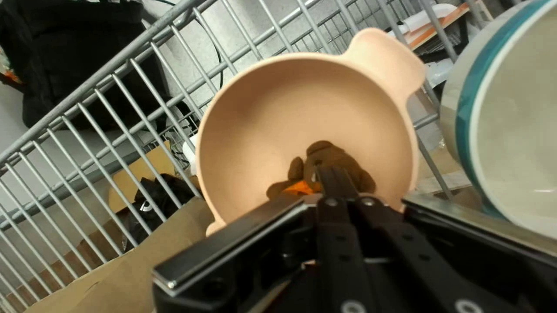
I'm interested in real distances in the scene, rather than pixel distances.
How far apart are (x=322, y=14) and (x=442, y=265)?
87.1cm

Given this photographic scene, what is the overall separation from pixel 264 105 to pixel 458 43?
0.443 meters

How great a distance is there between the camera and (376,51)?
0.528ft

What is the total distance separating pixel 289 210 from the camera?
0.120m

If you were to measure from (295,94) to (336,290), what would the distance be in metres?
0.130

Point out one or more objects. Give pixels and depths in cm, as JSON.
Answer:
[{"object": "pink bowl", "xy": [261, 121], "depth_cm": 19.8}]

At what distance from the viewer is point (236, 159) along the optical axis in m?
0.200

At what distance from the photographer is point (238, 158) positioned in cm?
20.1

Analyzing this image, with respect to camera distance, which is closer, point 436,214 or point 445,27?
point 436,214

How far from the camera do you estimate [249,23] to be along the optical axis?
0.893 meters

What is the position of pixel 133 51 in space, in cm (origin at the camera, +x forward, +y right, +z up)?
(22.7, -10.2, 7.5)

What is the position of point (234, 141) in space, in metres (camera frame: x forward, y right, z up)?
(0.197, -0.027, 0.009)

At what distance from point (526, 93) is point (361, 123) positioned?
0.091 metres

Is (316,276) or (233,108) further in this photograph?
(233,108)

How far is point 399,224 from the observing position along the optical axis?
10.4 centimetres

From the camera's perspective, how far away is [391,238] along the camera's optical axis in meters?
0.096

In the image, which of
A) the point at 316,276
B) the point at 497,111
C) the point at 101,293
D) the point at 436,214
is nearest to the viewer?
the point at 316,276

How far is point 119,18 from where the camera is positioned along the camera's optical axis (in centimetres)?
74.8
